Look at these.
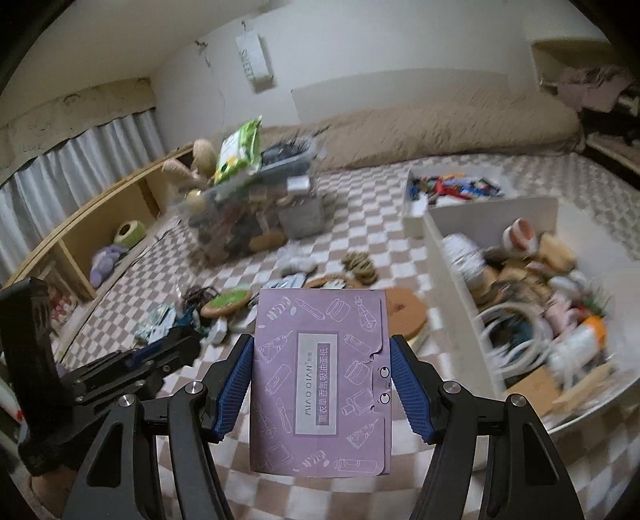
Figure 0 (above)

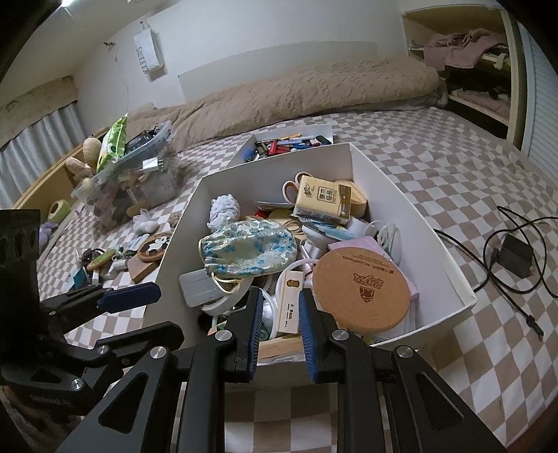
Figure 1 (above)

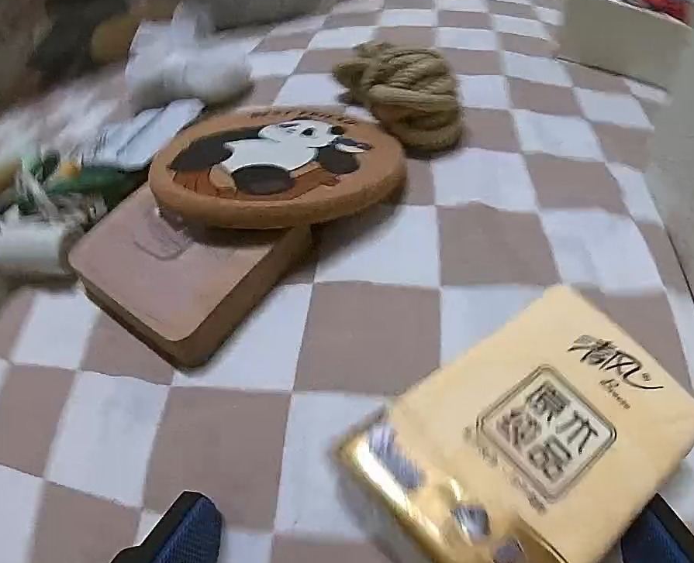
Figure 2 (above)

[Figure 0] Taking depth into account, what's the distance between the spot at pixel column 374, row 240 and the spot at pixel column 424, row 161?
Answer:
About 533 mm, straight-line.
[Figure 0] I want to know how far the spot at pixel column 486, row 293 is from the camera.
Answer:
It's about 248 mm away.
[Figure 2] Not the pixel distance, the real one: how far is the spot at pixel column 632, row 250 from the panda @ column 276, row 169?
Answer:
They're about 128 mm apart.
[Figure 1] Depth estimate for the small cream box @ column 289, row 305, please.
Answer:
Its depth is about 176 mm.
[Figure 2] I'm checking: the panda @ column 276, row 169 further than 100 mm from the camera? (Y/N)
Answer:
Y
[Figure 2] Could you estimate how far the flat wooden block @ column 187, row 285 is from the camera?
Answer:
The depth is 141 mm.
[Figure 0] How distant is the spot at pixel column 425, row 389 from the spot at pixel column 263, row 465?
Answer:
I'd say 77 mm.
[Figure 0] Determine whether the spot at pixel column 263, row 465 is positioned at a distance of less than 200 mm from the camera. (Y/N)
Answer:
Y
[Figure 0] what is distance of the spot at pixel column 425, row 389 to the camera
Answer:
I'd estimate 74 mm.
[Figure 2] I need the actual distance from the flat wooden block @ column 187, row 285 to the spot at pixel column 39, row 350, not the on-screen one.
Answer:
Best guess: 71 mm.
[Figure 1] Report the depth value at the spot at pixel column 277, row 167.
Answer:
It's about 344 mm away.
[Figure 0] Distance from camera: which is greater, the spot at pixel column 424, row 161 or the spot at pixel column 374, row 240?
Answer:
The spot at pixel column 424, row 161.
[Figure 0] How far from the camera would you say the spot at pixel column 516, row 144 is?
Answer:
Roughly 626 mm.
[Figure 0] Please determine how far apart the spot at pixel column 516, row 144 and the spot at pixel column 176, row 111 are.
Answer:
Close to 1764 mm.
